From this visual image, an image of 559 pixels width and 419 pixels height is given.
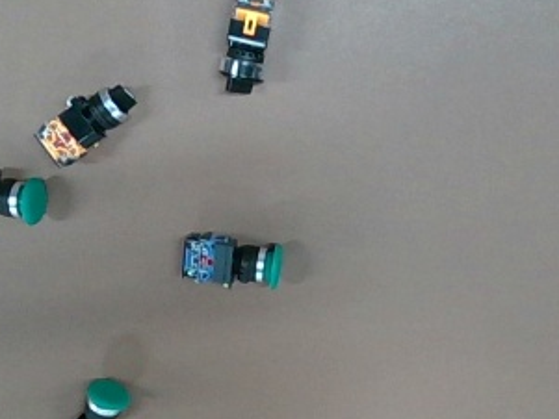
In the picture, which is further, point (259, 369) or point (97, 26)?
point (259, 369)

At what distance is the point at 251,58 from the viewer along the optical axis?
0.54 m

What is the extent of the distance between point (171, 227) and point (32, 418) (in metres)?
0.23

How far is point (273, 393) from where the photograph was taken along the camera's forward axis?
0.63 meters

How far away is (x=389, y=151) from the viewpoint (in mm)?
579

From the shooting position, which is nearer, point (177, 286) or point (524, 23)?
point (524, 23)

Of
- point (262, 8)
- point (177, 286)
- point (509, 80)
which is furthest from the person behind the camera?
point (177, 286)

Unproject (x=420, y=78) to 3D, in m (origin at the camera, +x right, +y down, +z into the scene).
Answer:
(0.110, -0.101, 0.566)

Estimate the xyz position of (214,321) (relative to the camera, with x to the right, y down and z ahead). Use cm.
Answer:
(-5.6, 9.7, 61.7)

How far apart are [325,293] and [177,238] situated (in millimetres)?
133

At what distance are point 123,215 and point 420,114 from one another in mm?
254

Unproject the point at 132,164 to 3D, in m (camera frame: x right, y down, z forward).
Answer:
(-0.118, -0.036, 0.590)

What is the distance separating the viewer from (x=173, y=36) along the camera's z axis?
566 millimetres

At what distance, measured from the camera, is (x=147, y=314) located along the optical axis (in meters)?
0.62

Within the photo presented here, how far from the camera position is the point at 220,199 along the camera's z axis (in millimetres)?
593

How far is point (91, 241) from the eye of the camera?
605mm

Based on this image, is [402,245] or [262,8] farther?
[402,245]

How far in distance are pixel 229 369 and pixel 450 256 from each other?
215mm

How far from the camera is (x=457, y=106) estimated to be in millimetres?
570

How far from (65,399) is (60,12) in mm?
330

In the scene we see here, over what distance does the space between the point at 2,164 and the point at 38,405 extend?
21.9 centimetres

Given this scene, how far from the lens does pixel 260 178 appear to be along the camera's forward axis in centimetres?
58.8

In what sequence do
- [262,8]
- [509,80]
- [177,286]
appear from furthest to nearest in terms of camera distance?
[177,286], [509,80], [262,8]
